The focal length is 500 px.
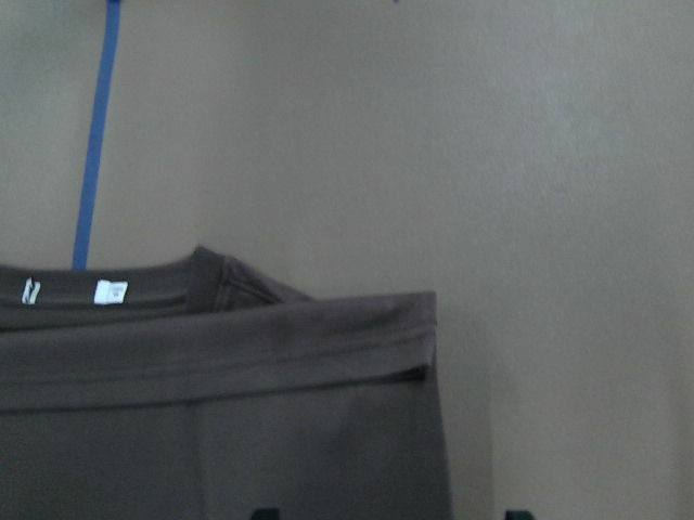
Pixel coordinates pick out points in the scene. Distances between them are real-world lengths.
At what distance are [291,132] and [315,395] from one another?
14.9 centimetres

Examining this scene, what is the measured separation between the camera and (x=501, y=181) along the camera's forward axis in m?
0.263

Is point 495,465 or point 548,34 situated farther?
point 548,34

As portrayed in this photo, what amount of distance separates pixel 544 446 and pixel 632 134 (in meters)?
0.161

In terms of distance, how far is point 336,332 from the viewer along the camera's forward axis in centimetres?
26.3

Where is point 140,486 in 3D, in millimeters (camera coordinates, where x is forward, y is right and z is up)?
(269, -112, -123)

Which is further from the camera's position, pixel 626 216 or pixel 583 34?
pixel 583 34

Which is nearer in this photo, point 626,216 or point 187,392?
point 626,216

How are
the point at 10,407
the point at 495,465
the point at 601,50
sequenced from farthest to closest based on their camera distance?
the point at 10,407 > the point at 601,50 > the point at 495,465

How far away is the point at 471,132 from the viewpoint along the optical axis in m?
0.271

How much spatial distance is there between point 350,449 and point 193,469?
0.086 m

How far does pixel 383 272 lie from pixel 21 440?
9.07 inches

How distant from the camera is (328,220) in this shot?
10.92 inches

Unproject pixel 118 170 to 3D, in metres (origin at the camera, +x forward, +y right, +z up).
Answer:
(0.310, -0.142, 0.054)

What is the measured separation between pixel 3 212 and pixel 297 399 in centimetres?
22.9

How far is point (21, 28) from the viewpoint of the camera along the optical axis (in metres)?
0.347

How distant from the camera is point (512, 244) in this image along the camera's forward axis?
25.6 centimetres

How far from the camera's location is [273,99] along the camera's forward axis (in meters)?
0.298

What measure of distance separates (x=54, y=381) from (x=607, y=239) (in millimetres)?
312

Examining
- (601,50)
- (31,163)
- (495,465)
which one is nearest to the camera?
(495,465)

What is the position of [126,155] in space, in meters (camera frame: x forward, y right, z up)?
(0.311, -0.138, 0.064)

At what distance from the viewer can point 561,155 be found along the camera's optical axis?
0.851 ft

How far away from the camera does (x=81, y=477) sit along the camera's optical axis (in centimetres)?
27.7
